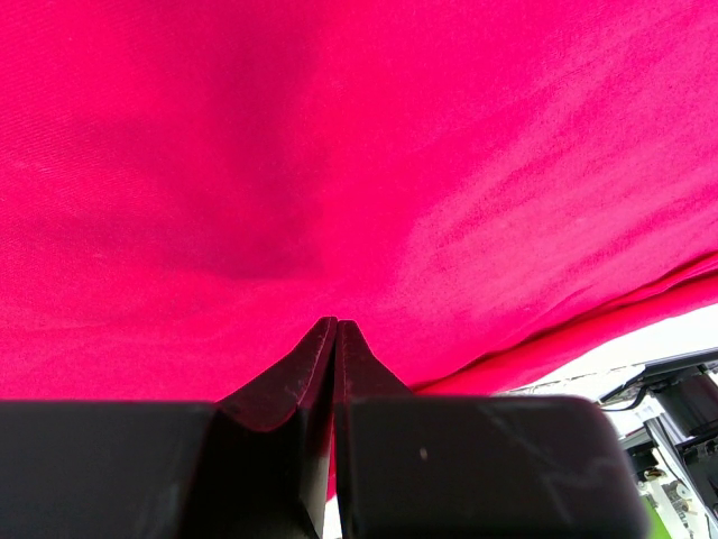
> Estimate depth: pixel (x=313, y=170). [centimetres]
12.7 centimeters
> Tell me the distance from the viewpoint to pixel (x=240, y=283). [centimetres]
15.5 centimeters
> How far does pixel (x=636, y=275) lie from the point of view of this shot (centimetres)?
24.4 centimeters
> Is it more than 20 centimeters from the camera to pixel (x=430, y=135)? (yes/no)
No
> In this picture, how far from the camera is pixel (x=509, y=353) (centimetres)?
26.7 centimeters
